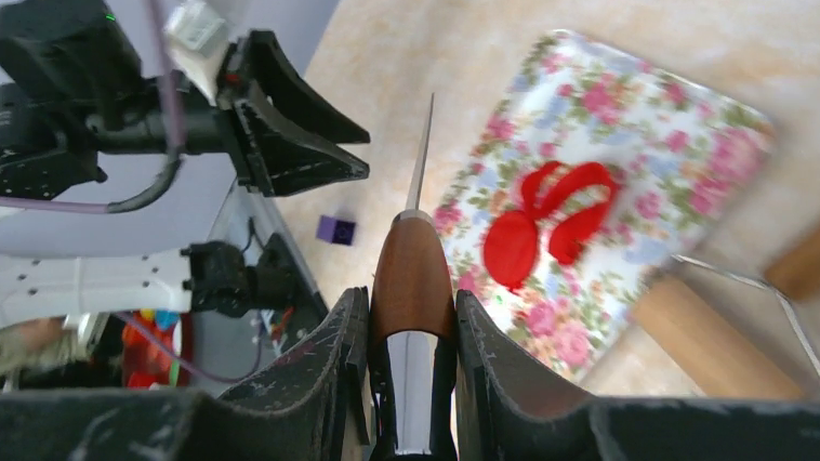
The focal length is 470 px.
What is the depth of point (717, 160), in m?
0.32
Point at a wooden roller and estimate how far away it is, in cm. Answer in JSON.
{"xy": [731, 370], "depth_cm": 26.6}
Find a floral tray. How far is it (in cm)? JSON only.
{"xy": [594, 106], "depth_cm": 38.9}
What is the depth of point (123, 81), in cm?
31.5
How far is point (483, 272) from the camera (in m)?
0.44
